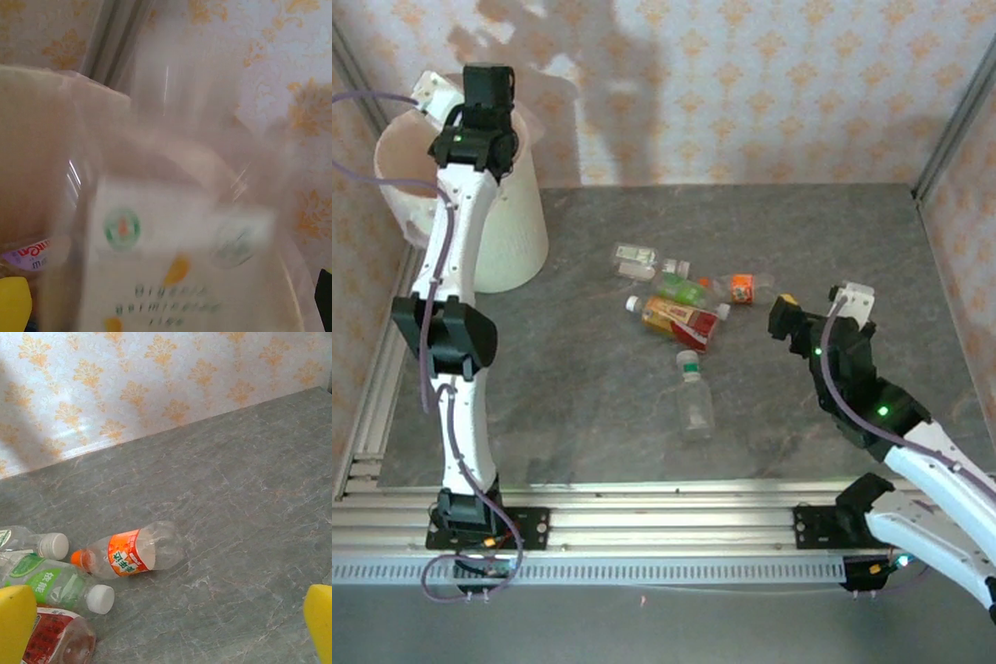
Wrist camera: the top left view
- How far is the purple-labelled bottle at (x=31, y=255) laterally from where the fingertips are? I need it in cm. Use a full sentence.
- Taken left-right from the claw, the purple-labelled bottle at (x=31, y=255) is located 12.5 cm to the left.
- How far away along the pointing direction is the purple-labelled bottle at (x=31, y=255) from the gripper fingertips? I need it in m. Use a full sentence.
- The purple-labelled bottle at (x=31, y=255) lies ahead of the gripper tips, along the gripper axis, by 0.131 m.
